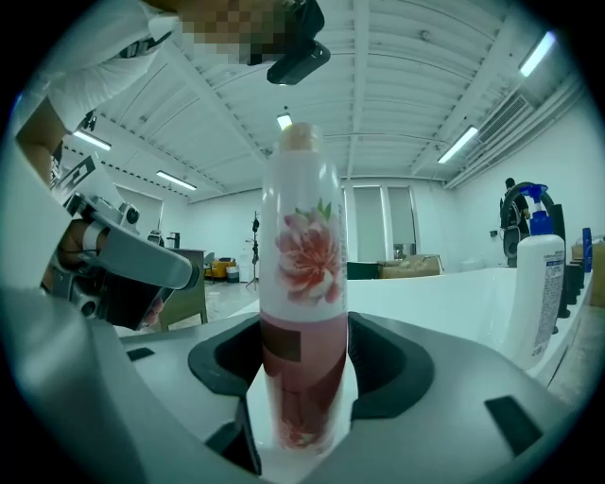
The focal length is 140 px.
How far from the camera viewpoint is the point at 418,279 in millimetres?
645

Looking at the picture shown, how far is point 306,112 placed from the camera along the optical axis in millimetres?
1848

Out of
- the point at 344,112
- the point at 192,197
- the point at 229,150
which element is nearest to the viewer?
the point at 344,112

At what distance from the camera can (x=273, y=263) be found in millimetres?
57

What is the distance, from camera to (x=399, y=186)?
3495mm

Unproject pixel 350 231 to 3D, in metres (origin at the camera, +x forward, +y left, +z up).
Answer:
(3.682, -1.213, 0.283)

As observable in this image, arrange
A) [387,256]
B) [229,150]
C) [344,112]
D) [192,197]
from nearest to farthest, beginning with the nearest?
[344,112] → [229,150] → [387,256] → [192,197]

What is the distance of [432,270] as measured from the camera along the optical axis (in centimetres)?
175.1

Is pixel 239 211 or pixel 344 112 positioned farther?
pixel 239 211

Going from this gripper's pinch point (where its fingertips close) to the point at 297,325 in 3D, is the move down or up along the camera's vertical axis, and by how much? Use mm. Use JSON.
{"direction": "up", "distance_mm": 19}

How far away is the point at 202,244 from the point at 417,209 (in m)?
6.85

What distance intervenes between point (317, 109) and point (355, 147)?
1.07m

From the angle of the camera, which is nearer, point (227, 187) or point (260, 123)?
point (260, 123)

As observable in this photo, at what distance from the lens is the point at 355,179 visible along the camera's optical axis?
12.259 feet

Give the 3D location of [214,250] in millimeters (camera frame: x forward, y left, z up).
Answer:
(4297, 3021, -276)

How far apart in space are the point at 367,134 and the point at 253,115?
6.409ft

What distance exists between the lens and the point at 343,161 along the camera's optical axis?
319.4 centimetres

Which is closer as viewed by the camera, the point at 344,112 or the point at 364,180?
the point at 344,112

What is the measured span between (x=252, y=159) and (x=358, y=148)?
2.44 meters

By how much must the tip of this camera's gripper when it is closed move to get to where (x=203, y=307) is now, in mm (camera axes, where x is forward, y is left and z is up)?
(1039, 973, -589)

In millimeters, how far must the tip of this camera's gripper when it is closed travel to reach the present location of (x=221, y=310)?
2318

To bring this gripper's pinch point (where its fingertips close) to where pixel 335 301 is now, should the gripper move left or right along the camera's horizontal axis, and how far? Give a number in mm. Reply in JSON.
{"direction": "right", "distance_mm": 20}

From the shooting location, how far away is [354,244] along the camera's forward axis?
11.930ft

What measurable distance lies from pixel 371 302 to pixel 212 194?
18.282ft

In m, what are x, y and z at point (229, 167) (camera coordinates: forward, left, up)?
(3.224, 1.963, 1.931)

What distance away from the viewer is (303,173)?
60 mm

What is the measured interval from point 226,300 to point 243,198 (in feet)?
10.39
